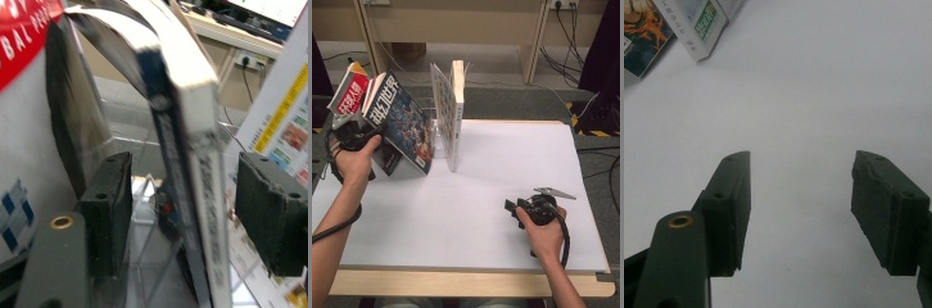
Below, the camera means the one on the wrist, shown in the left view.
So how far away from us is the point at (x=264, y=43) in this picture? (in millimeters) Close to 1504 mm.
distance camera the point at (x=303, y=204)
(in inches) 2.8 in, roughly.
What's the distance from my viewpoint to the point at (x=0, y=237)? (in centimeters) That's 6.9 cm.
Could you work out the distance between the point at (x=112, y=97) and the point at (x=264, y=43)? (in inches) I'd say 42.6 in.
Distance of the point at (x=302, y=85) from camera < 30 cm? yes
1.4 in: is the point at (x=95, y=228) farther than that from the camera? yes
